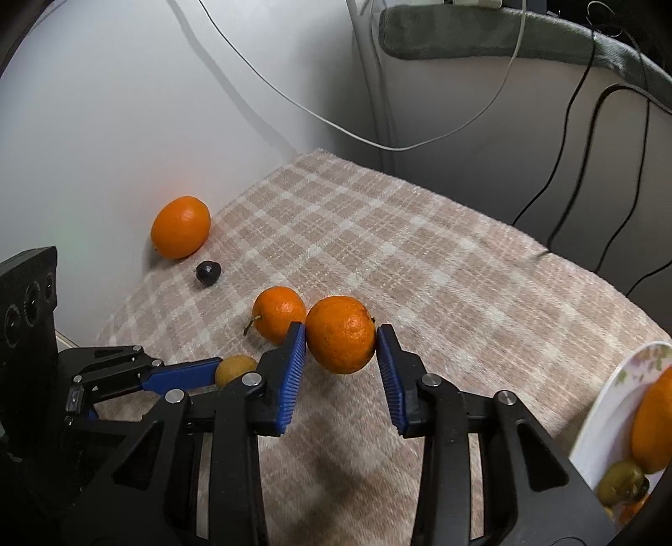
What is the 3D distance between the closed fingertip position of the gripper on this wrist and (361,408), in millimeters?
46

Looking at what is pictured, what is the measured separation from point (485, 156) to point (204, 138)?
1.167 ft

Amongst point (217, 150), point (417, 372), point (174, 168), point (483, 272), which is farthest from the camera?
point (217, 150)

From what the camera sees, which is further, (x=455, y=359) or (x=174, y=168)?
(x=174, y=168)

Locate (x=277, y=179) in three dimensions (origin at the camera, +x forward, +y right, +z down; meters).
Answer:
(0.310, -0.077, -0.109)

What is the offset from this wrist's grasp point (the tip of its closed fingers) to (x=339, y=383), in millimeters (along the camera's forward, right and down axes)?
(14, -1, 34)

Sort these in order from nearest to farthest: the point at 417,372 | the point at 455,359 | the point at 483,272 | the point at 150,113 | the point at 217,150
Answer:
1. the point at 417,372
2. the point at 455,359
3. the point at 483,272
4. the point at 150,113
5. the point at 217,150

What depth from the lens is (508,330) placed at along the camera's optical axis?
134 mm

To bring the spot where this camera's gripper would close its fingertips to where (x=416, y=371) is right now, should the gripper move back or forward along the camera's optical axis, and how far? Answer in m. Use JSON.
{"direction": "back", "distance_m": 0.047}

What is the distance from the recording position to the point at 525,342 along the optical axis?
0.126 m

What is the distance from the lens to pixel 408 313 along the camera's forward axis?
161 mm

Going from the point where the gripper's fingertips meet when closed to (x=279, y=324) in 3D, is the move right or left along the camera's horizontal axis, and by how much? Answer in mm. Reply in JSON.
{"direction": "left", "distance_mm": 37}

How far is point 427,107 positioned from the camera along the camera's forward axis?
0.304 metres

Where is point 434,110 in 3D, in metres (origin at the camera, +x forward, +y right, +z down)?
(0.297, 0.135, -0.218)

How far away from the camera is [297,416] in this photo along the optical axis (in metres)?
0.135

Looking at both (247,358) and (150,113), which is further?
(150,113)

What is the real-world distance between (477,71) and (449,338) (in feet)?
0.974

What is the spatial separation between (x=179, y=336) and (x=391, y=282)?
181 millimetres

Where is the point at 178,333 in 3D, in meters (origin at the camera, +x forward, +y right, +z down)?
(0.189, -0.140, 0.059)

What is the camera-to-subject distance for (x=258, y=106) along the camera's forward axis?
0.269 metres

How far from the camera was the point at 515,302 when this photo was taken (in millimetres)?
144

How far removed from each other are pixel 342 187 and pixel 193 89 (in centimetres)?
21.0

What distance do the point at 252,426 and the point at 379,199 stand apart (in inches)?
8.62

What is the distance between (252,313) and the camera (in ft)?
0.523

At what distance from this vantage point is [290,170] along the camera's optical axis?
316mm

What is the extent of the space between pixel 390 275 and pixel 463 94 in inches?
10.33

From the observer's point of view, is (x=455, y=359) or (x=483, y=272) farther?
(x=483, y=272)
